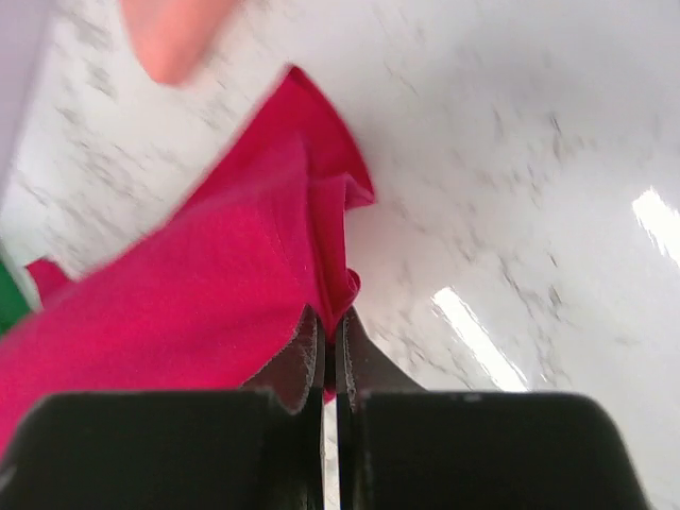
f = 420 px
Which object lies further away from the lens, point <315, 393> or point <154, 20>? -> Point <154, 20>
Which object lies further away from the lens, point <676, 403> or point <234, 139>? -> Point <234, 139>
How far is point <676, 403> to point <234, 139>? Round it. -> ~33 centimetres
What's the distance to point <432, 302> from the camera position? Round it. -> ~28 centimetres
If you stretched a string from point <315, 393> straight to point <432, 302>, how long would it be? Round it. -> ~21 centimetres
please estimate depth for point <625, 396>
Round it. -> ~23 centimetres
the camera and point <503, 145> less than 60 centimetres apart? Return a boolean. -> True
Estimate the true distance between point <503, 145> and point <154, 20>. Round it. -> ~29 centimetres
